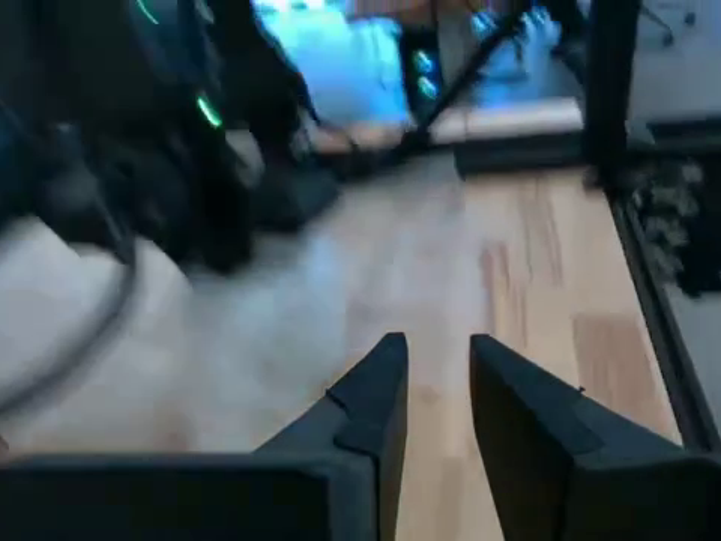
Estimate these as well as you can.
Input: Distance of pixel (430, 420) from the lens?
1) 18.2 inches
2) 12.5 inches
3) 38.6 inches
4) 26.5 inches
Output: 2)
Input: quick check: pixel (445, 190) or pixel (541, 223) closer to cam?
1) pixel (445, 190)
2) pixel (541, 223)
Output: 2)
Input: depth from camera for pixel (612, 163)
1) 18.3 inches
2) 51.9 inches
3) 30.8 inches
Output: 1)
